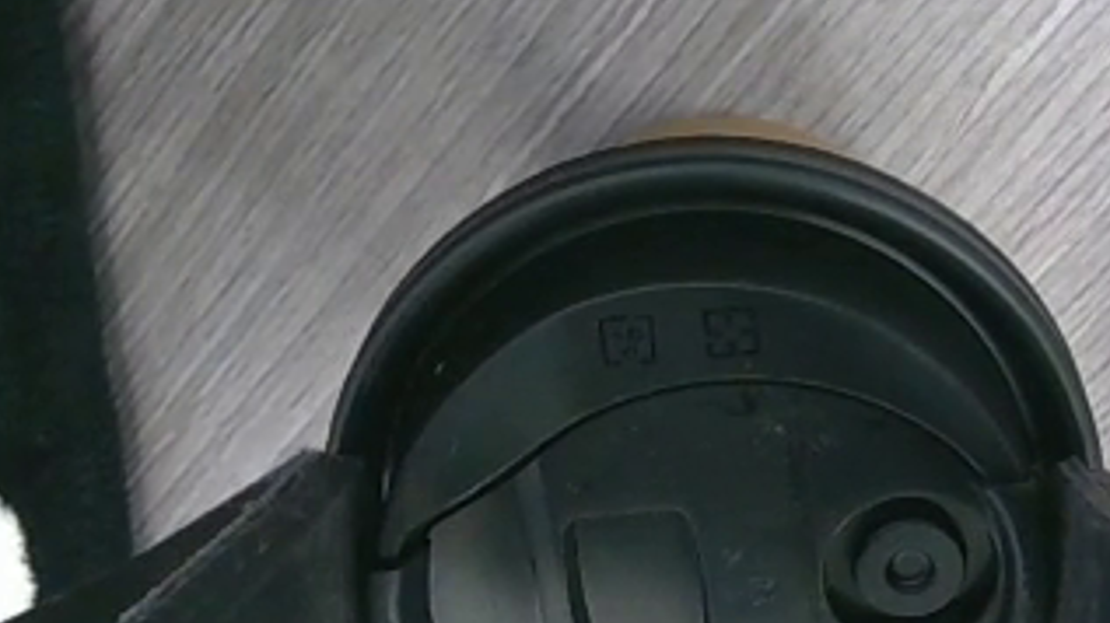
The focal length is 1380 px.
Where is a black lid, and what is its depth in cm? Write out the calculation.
Position in the image: (716, 418)
Endpoints: (370, 558), (1089, 438)
Size in pixels = sqrt((1089 - 370)^2 + (558 - 438)^2) = 729 px
True size: about 7.9 cm
Depth = focal length * true size / size in pixels = 1380 * 7.9 / 729 = 15.0 cm
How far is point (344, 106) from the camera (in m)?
0.233
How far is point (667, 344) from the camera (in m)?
0.138
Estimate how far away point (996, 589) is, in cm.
14.8
